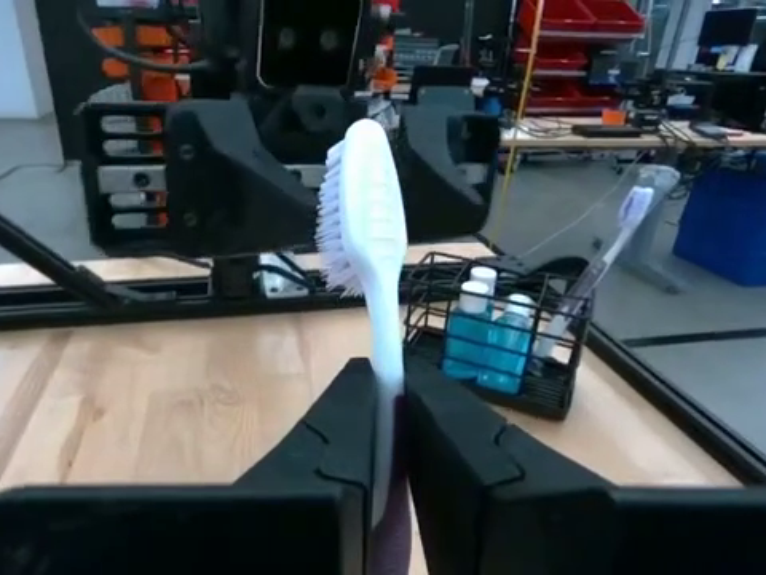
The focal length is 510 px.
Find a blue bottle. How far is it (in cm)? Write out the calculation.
Position in the image: (468, 325)
Endpoints: (447, 326), (487, 333)
Span in the image = √((487 − 447)² + (333 − 326)²) = 41 px
Real span ≈ 3.4 cm
Distance = focal length × real span / span in the image = 510 × 3.4 / 41 = 42.3 cm
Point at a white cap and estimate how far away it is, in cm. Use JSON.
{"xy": [476, 293], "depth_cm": 43.1}
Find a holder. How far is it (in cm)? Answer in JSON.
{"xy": [543, 400], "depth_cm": 44.0}
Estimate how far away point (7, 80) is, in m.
4.54
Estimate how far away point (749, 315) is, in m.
2.45
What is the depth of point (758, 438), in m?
1.68
